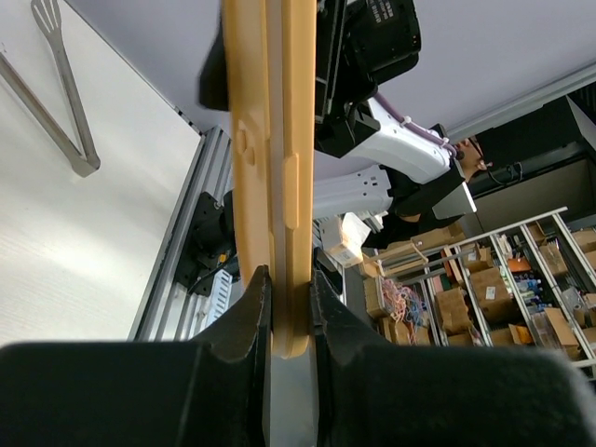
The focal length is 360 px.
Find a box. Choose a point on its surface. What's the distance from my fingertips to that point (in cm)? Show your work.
Where the fingertips would meet: pixel (294, 274), depth ~ 14.9 cm
Box: pixel (555, 263), depth ~ 365.8 cm
Forward = object depth - fingertip depth = 365.8 - 14.9 = 350.9 cm
Right of the fingertips ~ 261.0 cm
Down from the fingertips ~ 34.8 cm
Distance = sqrt(forward**2 + right**2 + down**2) = sqrt(350.9**2 + 261.0**2 + 34.8**2) = 438.7 cm
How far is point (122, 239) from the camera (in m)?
0.498
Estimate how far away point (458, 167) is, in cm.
50.6
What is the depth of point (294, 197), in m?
0.104
